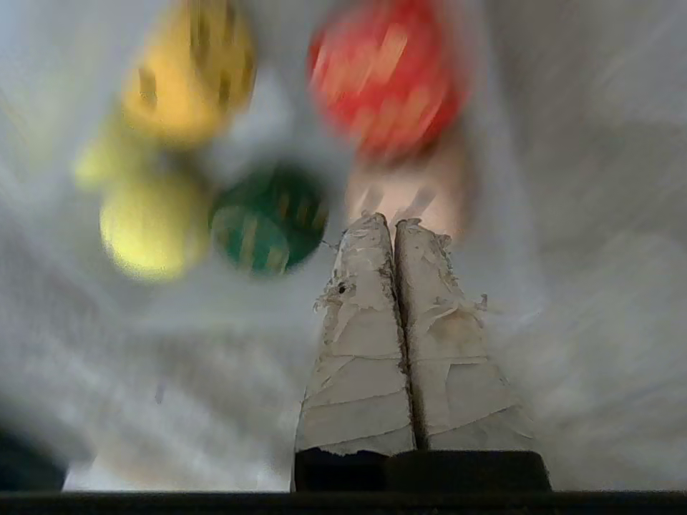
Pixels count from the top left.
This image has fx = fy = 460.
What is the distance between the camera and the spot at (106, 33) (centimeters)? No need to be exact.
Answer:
26 centimeters.
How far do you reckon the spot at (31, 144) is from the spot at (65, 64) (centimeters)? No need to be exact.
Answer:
9 centimeters.
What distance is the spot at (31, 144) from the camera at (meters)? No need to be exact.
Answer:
0.35 meters.
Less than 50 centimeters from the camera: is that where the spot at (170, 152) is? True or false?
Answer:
True.
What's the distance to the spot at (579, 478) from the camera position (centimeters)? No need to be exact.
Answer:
37 centimeters.
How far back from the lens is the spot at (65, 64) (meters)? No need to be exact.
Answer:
0.29 meters.
